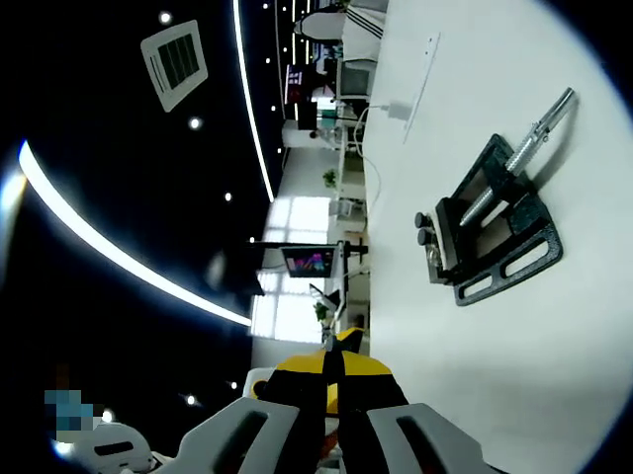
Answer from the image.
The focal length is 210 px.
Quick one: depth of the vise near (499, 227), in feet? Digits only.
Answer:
0.4
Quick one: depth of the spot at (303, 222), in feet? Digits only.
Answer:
16.0
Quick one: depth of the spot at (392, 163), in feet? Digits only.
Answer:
1.7
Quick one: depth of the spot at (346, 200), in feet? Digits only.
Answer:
14.1
